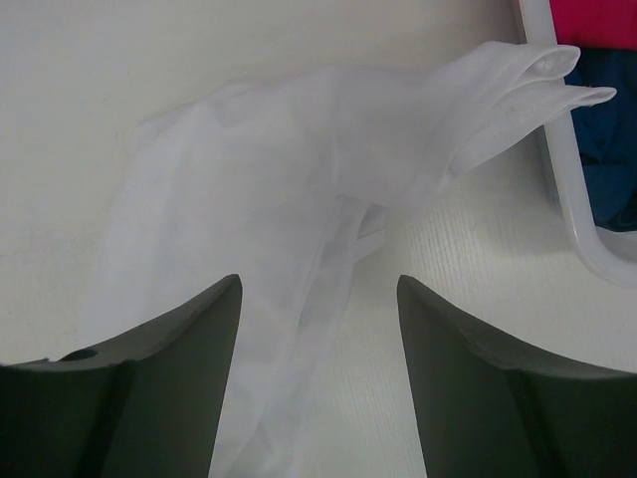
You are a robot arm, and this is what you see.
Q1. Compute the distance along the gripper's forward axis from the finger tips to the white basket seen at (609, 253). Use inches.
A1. Around 1.7 in to go.

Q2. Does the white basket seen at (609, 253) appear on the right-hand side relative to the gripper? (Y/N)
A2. Y

